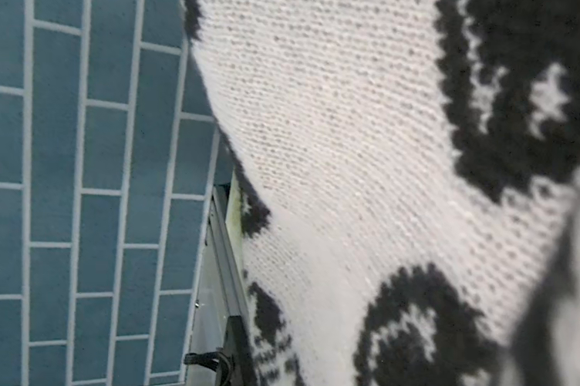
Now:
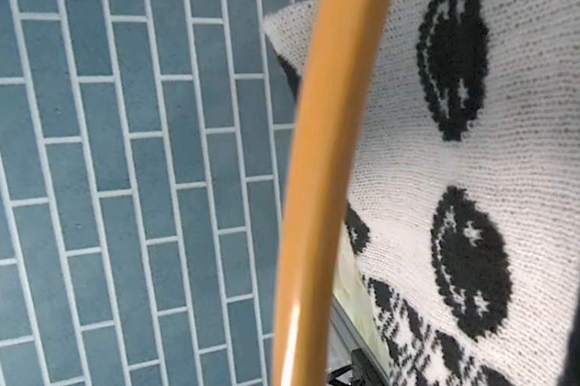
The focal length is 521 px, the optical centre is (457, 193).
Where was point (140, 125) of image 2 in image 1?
out of view
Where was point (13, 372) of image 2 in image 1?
out of view
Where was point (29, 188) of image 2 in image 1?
out of view
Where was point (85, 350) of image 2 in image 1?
out of view
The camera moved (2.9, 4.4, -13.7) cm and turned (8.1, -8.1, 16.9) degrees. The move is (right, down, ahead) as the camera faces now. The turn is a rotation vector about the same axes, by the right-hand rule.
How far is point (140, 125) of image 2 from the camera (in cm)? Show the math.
Same point in image 1: out of view, so can't triangulate
Estimated depth ~ 62.1 cm
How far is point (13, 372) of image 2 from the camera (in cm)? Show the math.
Same point in image 1: out of view, so can't triangulate
Estimated depth ~ 61.7 cm
